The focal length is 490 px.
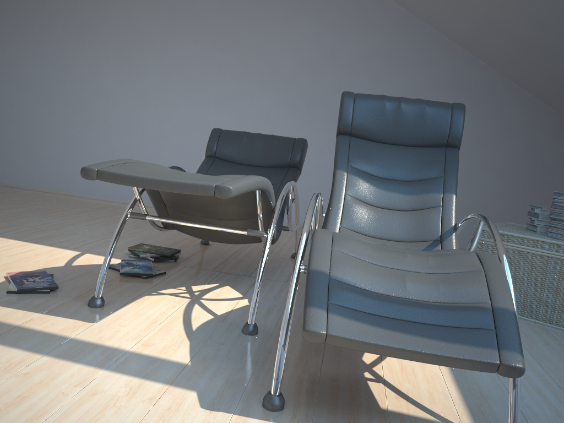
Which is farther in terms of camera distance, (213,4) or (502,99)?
(213,4)

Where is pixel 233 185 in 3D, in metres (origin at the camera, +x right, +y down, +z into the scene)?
(-0.18, -0.10, 1.86)

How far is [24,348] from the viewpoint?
5.99 feet

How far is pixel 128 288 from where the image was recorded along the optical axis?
8.76ft

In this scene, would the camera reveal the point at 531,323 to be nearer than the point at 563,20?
Yes

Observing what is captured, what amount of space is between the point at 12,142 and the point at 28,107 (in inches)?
18.8

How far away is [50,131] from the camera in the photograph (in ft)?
19.0

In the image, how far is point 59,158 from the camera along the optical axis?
5822 millimetres

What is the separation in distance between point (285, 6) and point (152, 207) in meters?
2.69

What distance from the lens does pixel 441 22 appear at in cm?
474

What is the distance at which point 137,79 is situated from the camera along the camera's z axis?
18.3 ft

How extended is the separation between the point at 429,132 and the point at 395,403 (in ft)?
5.43

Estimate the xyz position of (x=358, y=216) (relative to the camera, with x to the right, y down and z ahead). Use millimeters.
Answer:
(409, 25, 2618)

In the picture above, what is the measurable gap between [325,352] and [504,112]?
3.94m

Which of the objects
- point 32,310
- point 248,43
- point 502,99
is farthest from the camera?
point 248,43

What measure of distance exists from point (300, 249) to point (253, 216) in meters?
0.84

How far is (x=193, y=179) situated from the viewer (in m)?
2.00

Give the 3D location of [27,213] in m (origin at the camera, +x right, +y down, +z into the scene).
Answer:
(-2.31, 0.02, 4.44)

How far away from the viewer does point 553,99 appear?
4.70 m

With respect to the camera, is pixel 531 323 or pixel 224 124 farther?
pixel 224 124

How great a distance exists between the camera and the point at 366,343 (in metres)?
1.39

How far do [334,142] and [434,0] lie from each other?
5.51 feet

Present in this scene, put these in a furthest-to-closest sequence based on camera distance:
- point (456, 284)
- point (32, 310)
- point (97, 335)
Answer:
point (32, 310)
point (97, 335)
point (456, 284)
